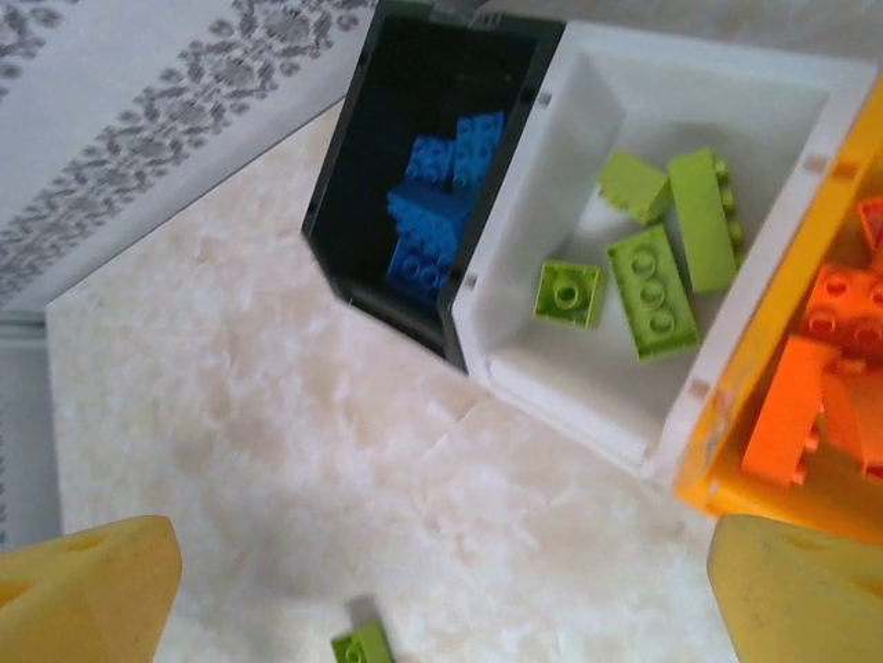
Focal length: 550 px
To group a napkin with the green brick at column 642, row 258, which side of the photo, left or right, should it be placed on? right
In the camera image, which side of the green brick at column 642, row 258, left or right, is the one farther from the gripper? right
